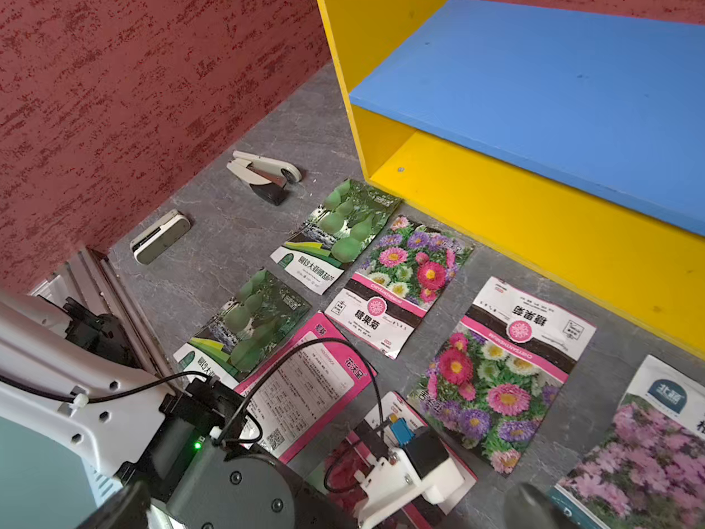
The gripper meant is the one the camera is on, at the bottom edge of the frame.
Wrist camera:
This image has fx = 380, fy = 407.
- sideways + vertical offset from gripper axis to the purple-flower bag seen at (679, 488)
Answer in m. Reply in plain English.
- The alignment correction needed for the purple-flower bag seen at (679, 488) in gripper coordinates is 0.285 metres right and 0.175 metres down.
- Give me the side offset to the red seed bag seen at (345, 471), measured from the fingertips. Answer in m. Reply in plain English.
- The arm's lateral step to align the jaws with the red seed bag seen at (345, 471) is 0.025 metres right.
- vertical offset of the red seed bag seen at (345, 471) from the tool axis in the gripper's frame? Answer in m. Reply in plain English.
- The gripper's vertical error to the red seed bag seen at (345, 471), expressed in its own frame, is 0.236 metres down.
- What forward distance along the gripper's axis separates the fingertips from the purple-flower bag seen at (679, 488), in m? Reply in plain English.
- The gripper's remaining advance to be level with the purple-flower bag seen at (679, 488) is 0.142 metres.
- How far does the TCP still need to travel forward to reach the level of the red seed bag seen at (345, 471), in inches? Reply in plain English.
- Counting only the direction the gripper points, the red seed bag seen at (345, 471) is ahead of the jaw tips by 8.2 inches.
